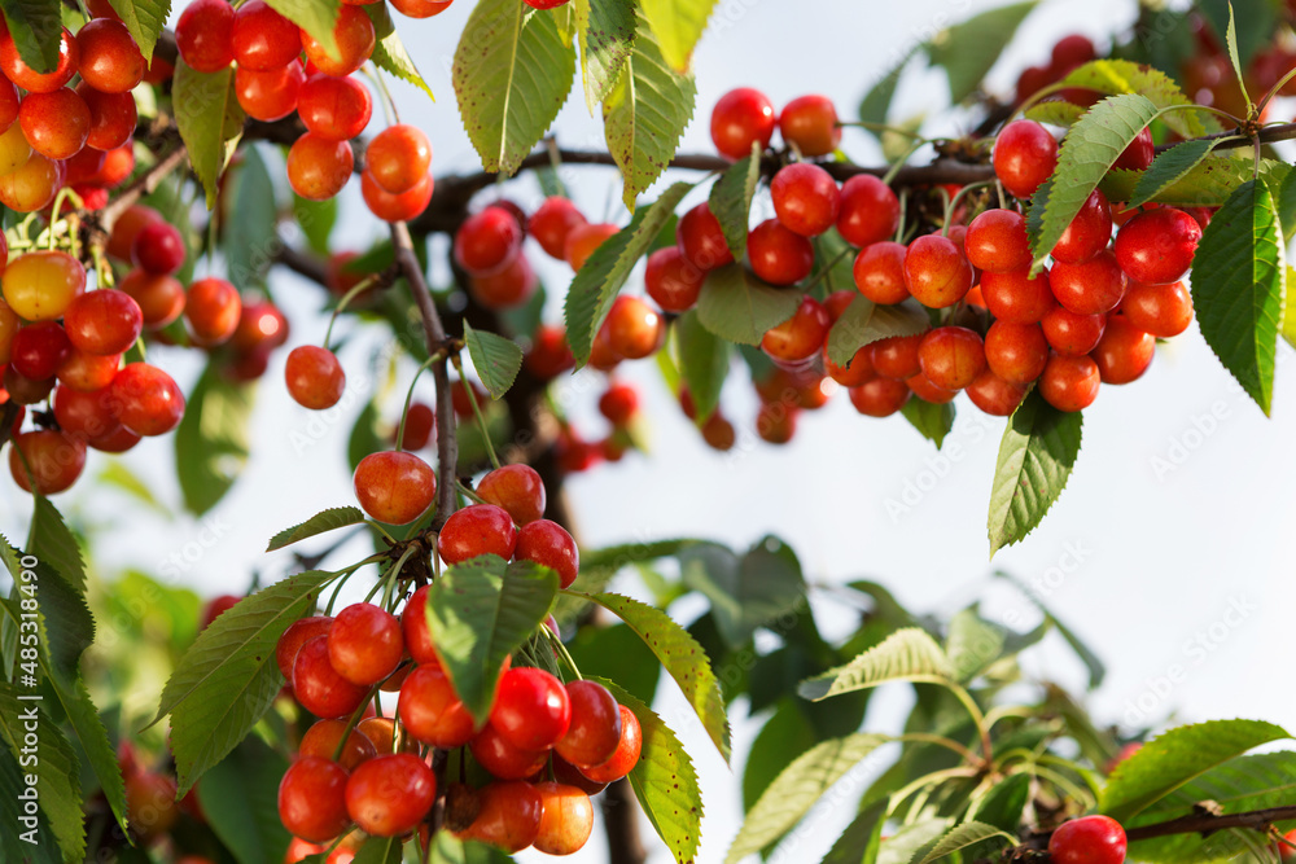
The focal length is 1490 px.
From the look of it, the green leaf @ (1242, 286) is 42.7 cm from the camera.
The distance from the point at (1207, 290) to the green leaf @ (1242, 286) is 0.9 cm.
Out of the point at (891, 275) and the point at (1207, 290), closest to the camera is the point at (1207, 290).
